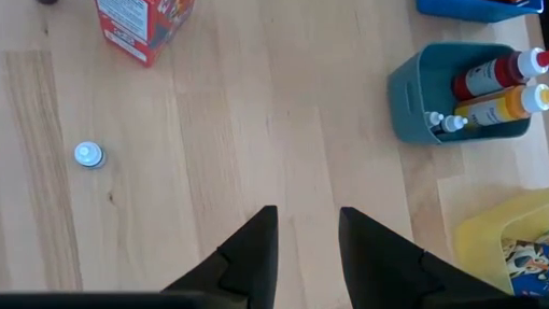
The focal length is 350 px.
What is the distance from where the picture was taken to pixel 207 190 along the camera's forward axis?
1.046ft

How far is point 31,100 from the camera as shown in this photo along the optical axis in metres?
0.281

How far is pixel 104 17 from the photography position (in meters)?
0.256

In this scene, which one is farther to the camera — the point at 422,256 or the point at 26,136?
the point at 26,136

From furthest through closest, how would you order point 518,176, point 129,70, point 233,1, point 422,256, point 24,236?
point 518,176 → point 233,1 → point 129,70 → point 24,236 → point 422,256

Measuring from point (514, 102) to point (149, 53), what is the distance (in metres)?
0.355

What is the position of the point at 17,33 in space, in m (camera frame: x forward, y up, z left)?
(0.283, 0.096, 0.205)

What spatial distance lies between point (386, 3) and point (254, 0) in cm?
16.4

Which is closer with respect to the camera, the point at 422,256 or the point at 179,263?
the point at 422,256

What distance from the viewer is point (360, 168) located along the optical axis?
0.375 m

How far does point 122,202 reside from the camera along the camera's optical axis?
294 mm

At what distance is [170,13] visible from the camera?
0.257 m

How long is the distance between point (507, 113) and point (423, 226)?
15.0cm

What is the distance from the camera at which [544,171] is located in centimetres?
47.3

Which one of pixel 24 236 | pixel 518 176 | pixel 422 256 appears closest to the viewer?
pixel 422 256

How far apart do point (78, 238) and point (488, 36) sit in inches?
20.84

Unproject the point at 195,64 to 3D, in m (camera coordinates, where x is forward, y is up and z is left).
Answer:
(0.328, 0.084, 0.073)

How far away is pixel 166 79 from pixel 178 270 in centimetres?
17.0

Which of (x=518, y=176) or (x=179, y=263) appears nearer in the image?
(x=179, y=263)

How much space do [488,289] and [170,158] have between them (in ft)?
0.933

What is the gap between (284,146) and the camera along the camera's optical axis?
0.349 m

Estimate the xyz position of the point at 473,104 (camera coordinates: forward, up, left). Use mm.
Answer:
(397, 57, -228)

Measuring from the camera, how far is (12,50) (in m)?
0.280
